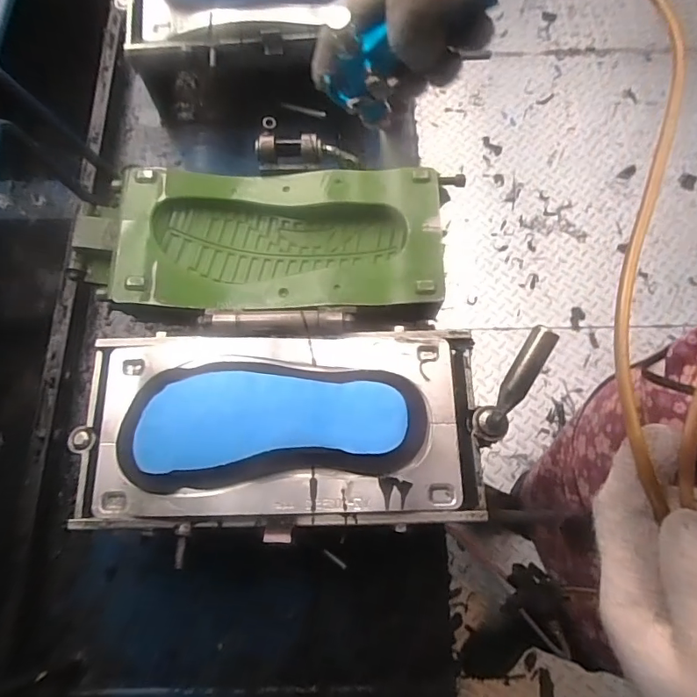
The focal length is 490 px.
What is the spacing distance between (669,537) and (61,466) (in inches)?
25.84

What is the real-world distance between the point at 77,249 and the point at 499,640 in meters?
1.226

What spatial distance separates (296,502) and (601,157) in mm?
1678

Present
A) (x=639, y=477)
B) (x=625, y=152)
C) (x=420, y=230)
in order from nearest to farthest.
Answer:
(x=639, y=477) < (x=420, y=230) < (x=625, y=152)

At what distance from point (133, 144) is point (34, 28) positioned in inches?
31.47

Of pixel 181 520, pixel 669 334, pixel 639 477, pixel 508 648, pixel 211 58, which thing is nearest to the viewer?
pixel 639 477

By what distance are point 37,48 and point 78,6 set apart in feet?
0.511

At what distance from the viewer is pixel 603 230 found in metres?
1.535

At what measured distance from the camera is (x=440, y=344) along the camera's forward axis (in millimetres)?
511

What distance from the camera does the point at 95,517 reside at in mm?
466

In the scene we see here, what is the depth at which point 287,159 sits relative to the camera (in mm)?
599

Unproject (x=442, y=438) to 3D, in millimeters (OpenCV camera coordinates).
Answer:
(91, 87, 474)

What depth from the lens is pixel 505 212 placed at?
1564 millimetres

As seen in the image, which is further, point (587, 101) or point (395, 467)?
point (587, 101)

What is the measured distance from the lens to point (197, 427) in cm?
45.7

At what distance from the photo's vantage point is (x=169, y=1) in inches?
26.52

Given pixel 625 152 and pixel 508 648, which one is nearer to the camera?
pixel 508 648

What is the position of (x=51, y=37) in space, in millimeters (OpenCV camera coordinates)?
(-782, -819, 1286)

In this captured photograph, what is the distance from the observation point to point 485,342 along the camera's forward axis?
1.414 m

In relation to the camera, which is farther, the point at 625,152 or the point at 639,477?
the point at 625,152

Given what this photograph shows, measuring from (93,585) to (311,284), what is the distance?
1.442 feet

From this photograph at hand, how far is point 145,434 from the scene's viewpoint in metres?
0.461

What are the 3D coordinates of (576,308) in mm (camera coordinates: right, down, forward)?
(671, -118, 1440)
